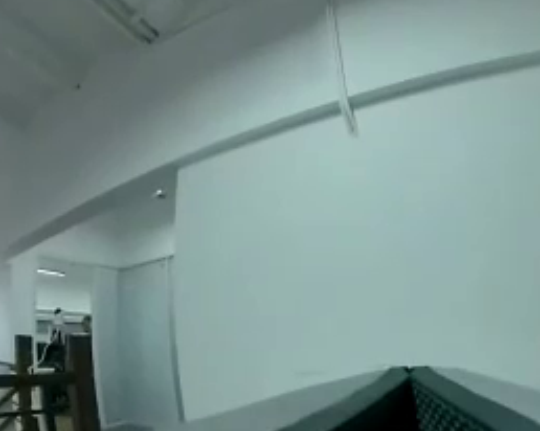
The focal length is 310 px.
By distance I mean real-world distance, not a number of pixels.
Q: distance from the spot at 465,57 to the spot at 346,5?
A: Approximately 0.80 m.
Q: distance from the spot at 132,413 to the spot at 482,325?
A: Approximately 5.26 m.
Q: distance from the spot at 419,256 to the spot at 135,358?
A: Approximately 4.88 m.
